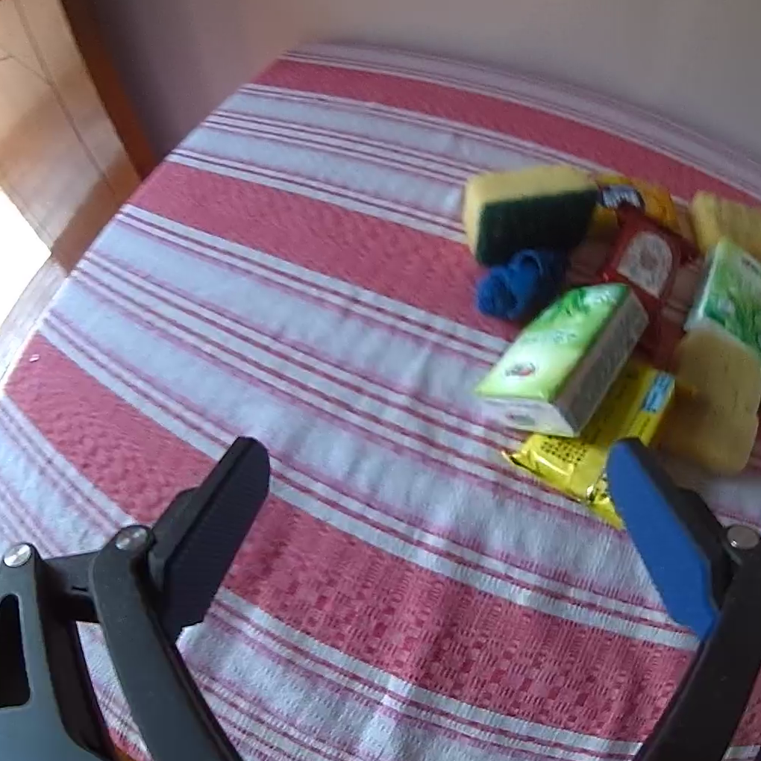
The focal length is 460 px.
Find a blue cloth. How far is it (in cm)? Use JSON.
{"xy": [520, 282], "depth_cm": 21.8}
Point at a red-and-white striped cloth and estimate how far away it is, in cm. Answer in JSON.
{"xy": [301, 292], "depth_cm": 25.0}
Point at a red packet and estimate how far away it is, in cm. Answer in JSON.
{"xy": [647, 262], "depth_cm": 22.9}
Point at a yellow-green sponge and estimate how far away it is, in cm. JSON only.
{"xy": [528, 219], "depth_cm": 22.3}
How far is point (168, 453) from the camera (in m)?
0.199
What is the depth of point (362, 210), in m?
0.285
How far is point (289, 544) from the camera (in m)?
0.180
